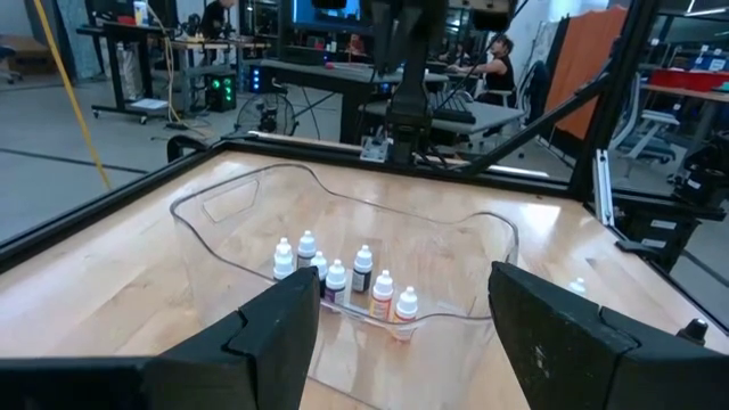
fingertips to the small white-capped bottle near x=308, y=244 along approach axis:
25.1 centimetres
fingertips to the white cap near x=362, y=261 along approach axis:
23.8 centimetres
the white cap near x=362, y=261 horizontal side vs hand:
Left
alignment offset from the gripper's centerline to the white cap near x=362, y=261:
1.6 centimetres left / 12.2 centimetres down
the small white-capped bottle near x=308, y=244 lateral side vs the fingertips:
Left
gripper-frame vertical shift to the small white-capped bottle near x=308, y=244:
11.0 centimetres down
